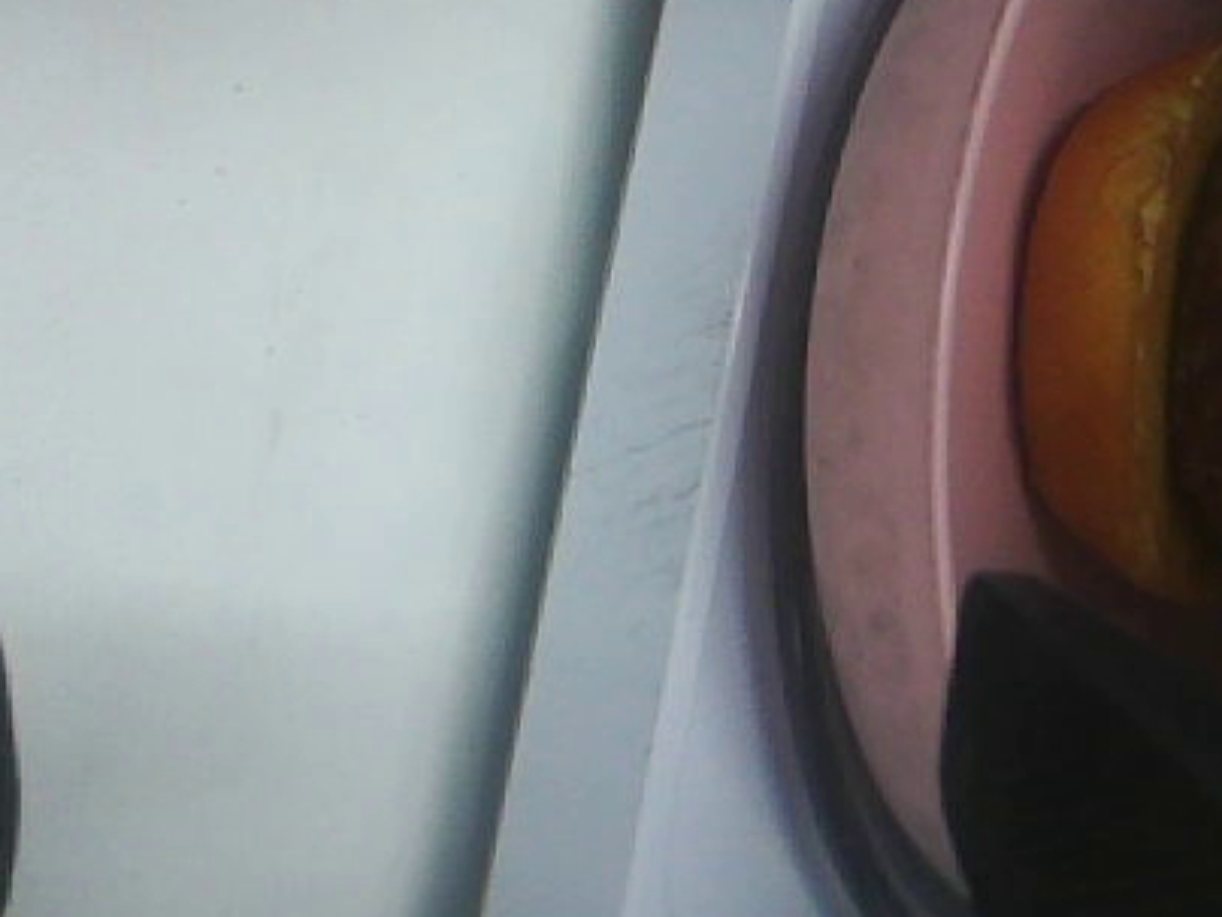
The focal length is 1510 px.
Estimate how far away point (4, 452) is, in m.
0.203
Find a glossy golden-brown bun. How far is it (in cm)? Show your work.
Location: (1126, 170)
Endpoints: (1111, 563), (1162, 63)
Size in the image = √((1162 − 1111)² + (563 − 63)²) = 503 px
Physical size ≈ 9.5 cm
Distance from the camera = focal length × physical size / size in the image = 1510 × 9.5 / 503 = 28.5 cm
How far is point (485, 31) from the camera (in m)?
0.256
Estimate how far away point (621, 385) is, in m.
0.236
